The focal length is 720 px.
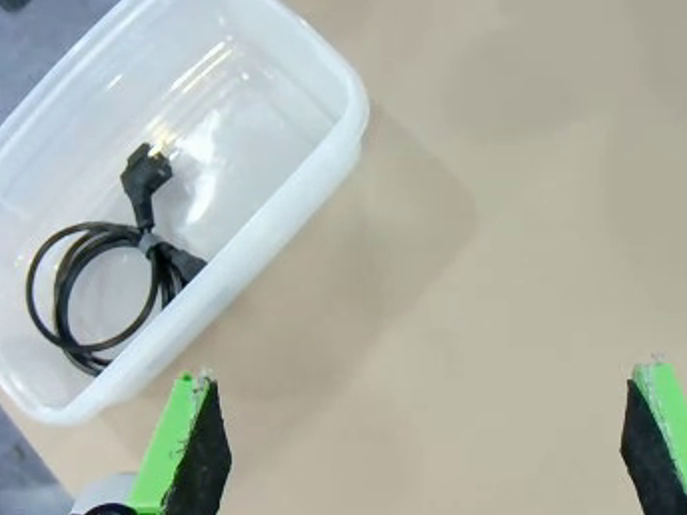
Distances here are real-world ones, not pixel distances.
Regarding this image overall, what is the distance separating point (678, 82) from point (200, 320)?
0.424 meters

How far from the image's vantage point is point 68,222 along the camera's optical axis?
1.975 feet

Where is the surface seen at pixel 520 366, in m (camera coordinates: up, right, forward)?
(-0.082, 0.130, 0.524)

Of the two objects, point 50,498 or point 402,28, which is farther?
point 50,498

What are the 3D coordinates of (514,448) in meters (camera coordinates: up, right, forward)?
(-0.143, 0.124, 0.514)

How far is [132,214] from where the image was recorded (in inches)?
23.46

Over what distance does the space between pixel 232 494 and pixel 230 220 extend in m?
0.218

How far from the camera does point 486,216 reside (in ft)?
1.802

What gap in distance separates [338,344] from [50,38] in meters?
1.587

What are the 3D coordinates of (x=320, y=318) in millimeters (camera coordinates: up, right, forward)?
(-47, -18, 560)

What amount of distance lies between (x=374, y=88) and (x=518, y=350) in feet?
0.793

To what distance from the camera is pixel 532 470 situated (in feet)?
1.669

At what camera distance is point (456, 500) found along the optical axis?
51.5 centimetres

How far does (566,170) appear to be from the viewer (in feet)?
1.782

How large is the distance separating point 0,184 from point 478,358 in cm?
40.0

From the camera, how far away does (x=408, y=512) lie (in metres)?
0.520

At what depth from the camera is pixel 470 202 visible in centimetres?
55.3

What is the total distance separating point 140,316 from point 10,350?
0.107 m

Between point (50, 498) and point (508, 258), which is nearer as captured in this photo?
point (508, 258)

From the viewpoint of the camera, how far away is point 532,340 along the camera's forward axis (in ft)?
1.725

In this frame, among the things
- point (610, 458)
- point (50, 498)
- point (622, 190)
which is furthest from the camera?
point (50, 498)

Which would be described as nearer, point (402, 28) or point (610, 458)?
point (610, 458)

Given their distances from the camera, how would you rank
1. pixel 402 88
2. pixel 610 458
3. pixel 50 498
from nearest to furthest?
1. pixel 610 458
2. pixel 402 88
3. pixel 50 498
